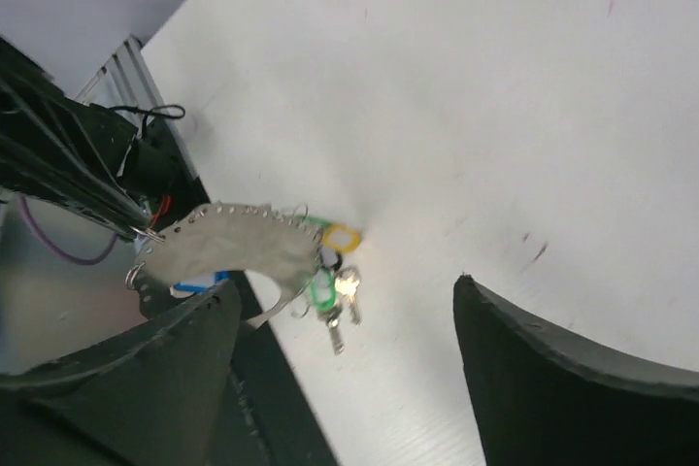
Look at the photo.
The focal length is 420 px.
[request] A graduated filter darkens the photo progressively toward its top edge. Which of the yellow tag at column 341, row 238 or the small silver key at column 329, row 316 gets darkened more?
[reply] the yellow tag
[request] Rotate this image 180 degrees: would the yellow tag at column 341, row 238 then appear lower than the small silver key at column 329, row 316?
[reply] yes
